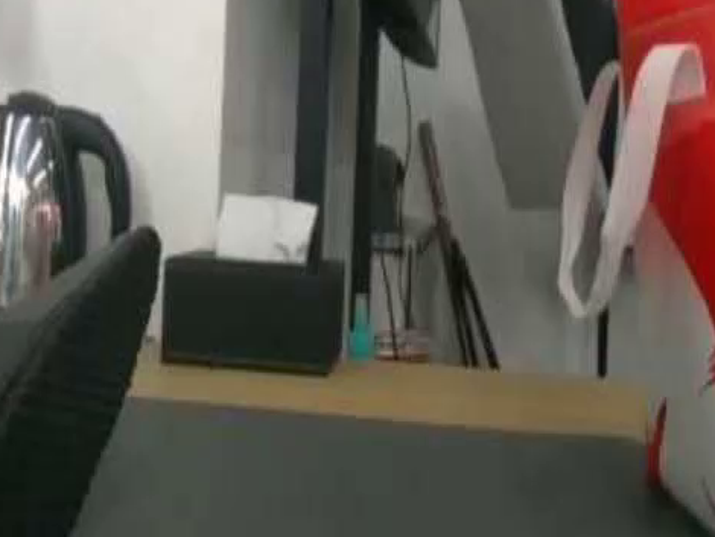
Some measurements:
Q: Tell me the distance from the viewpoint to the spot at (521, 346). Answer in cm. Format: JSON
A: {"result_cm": 319.1}
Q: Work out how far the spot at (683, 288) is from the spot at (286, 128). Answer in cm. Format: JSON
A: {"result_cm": 87.6}
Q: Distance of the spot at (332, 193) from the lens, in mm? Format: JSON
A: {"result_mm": 1315}
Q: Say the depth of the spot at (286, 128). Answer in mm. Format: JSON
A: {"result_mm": 1222}
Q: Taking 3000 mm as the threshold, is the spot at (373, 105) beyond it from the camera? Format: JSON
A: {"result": false}
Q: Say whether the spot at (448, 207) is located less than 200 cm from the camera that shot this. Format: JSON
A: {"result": false}
